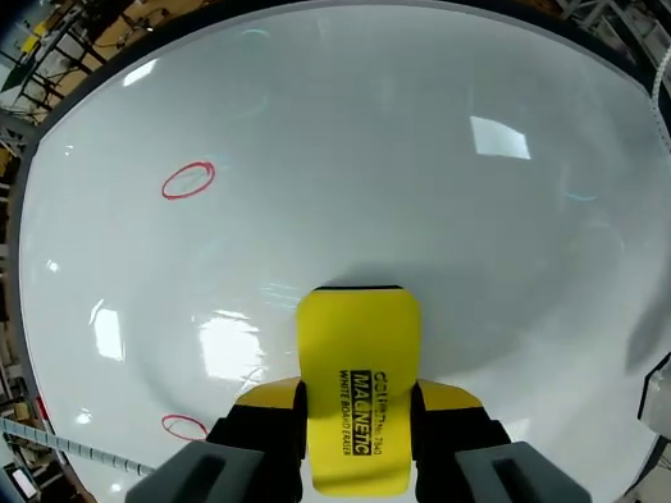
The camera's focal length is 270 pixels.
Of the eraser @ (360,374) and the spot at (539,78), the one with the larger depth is the spot at (539,78).
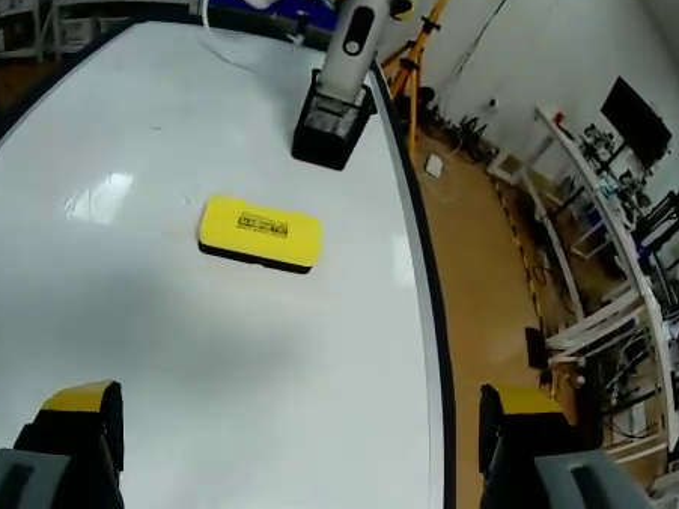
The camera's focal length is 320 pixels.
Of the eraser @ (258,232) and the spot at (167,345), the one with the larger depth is the eraser @ (258,232).
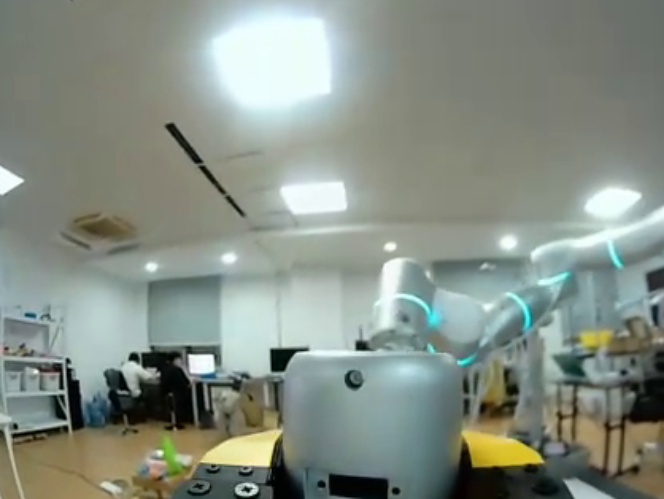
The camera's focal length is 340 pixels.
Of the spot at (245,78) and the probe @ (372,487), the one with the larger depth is the spot at (245,78).
